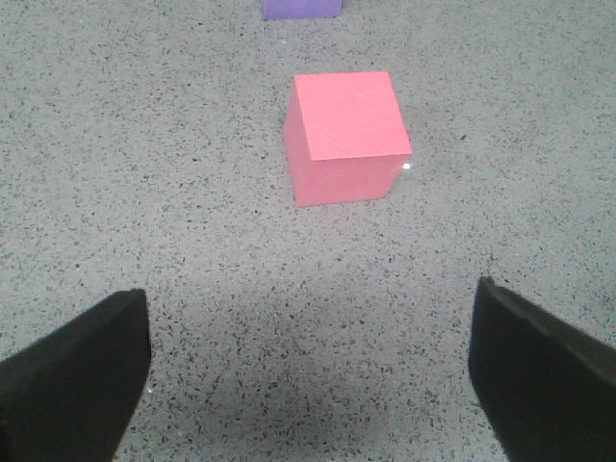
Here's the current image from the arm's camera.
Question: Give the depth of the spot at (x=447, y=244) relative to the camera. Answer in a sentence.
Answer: It's 30.8 centimetres away.

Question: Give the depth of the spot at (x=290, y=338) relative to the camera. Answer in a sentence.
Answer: It's 26.8 centimetres away.

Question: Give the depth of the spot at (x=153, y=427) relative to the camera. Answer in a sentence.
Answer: It's 23.9 centimetres away.

